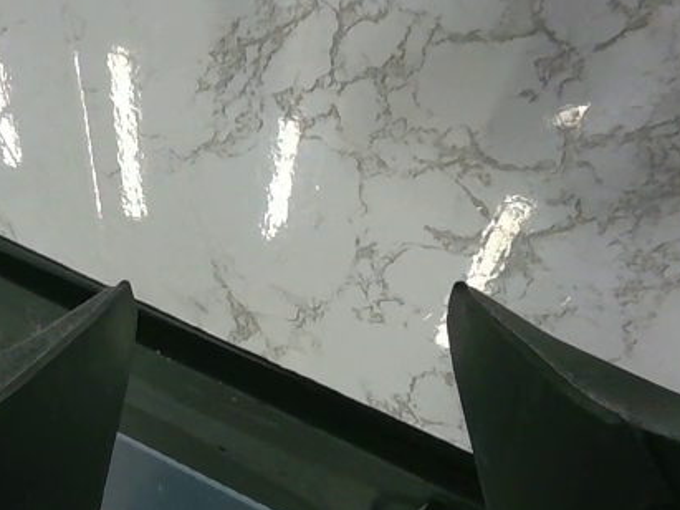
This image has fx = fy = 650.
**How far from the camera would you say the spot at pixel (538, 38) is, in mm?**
Somewhere near 146 mm.

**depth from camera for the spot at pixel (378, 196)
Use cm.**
Maybe 19.7 cm.

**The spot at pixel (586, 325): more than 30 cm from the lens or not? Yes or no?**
No

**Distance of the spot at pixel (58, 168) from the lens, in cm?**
About 24.8 cm.

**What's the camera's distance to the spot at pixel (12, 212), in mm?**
It's about 286 mm away.

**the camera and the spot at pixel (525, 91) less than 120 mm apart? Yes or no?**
No

